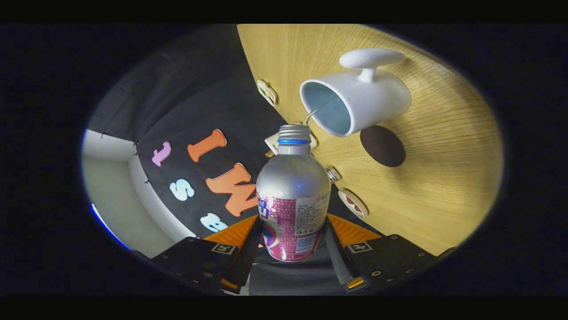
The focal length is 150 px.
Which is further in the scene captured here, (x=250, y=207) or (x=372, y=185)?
(x=250, y=207)

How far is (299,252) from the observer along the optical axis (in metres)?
0.115

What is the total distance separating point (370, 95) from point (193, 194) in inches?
45.10

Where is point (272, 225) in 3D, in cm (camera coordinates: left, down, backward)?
(1.3, 5.7, -11.2)

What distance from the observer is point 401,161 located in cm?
18.4

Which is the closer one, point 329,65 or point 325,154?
point 329,65

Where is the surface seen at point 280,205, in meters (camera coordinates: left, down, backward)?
(0.005, 0.033, -0.103)

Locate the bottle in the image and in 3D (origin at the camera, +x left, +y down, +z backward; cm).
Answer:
(290,195), at (-0.2, 2.4, -10.0)

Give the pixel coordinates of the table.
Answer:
(443, 178)

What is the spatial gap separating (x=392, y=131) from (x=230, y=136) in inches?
34.14

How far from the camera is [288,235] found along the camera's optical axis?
4.29 inches

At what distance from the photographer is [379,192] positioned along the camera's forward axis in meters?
0.327

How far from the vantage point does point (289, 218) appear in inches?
4.12

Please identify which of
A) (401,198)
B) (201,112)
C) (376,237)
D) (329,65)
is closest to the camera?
(376,237)

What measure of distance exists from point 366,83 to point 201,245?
0.194 metres

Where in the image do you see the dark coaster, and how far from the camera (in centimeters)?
(383, 146), 20.9 centimeters

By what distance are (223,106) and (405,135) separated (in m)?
0.943

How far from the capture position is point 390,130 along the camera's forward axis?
169mm

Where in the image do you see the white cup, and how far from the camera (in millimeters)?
[355,100], 98 millimeters

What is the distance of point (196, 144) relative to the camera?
82.6 centimetres

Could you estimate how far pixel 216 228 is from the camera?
0.961 meters
